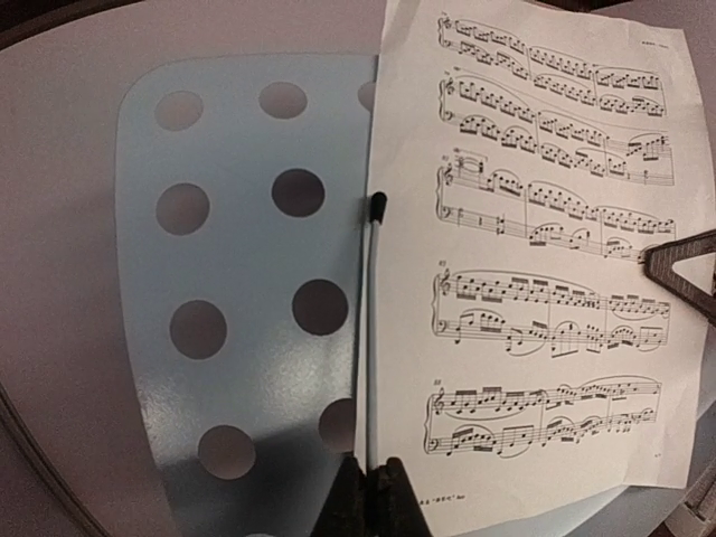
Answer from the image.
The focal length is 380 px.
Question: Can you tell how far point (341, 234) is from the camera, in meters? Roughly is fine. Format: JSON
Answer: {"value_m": 0.14}

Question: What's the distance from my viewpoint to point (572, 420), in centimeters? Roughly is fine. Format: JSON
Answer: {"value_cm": 15}

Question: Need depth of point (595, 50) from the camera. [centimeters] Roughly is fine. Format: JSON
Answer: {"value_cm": 18}

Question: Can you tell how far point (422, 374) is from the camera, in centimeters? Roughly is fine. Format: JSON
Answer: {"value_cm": 13}

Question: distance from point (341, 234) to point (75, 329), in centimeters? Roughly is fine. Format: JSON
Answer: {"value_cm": 10}

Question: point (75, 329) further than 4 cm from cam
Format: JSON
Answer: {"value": true}

